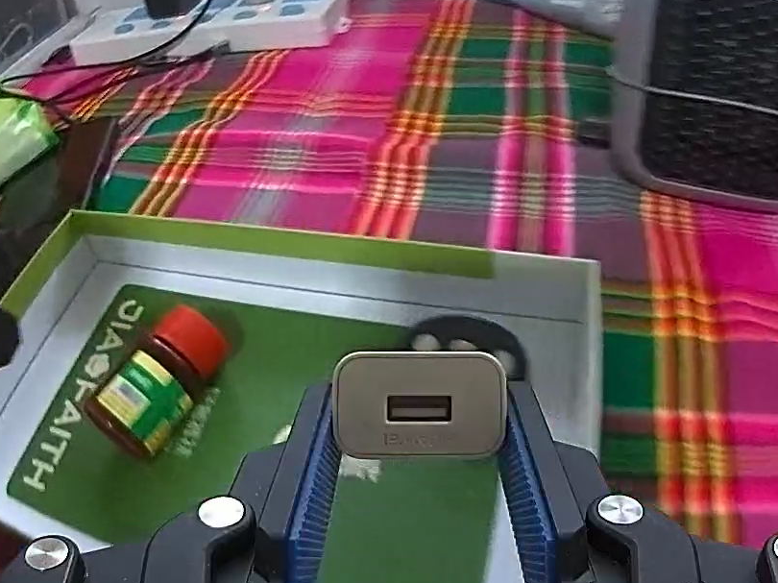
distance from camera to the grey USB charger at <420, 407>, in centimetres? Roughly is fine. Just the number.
11
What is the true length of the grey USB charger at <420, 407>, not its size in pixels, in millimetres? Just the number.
33
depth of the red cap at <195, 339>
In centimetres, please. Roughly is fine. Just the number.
21
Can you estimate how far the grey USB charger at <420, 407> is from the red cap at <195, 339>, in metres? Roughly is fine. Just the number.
0.13
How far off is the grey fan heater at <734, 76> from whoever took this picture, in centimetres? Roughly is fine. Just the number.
22
